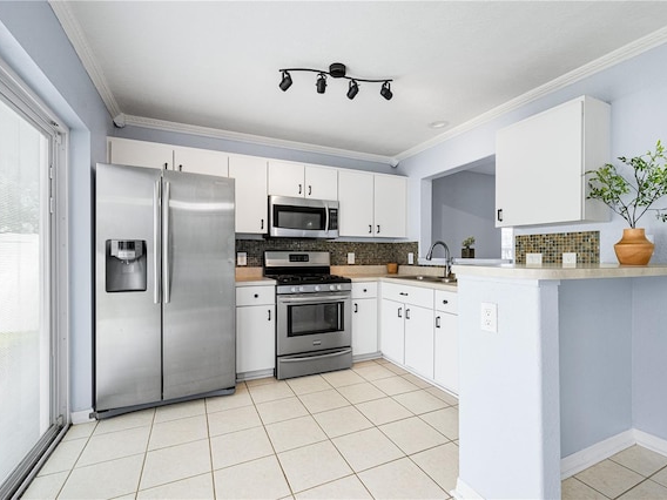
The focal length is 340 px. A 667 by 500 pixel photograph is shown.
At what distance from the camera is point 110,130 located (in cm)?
310

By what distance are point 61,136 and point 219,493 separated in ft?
7.98

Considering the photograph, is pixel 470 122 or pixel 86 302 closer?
pixel 86 302

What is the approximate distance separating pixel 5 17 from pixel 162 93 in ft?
5.09

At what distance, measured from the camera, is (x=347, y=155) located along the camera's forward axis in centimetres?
432

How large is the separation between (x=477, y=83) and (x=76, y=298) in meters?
3.34

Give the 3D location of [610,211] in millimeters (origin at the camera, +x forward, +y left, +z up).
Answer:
(2249, -1867, 259)

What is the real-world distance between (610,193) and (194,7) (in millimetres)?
2669

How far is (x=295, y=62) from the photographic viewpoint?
235cm

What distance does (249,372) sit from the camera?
10.5 ft

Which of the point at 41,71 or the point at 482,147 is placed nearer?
the point at 41,71

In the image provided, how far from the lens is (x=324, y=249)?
4156mm

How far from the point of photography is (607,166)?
203 centimetres

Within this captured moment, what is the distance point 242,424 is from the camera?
2.37 meters

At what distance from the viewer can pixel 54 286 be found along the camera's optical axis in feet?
7.33

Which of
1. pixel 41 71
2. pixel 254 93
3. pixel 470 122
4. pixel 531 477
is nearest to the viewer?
pixel 531 477

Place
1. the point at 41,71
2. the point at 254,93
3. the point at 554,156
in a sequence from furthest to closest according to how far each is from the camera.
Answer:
1. the point at 254,93
2. the point at 554,156
3. the point at 41,71

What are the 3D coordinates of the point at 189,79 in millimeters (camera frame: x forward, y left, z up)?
(2596, 1087, 1296)

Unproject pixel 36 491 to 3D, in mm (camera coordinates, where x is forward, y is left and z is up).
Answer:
(1720, 1471, -1198)

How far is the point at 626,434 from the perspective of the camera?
2054mm

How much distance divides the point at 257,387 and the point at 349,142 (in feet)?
9.18

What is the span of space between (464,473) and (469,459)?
0.09m

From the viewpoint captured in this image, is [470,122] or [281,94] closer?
[281,94]
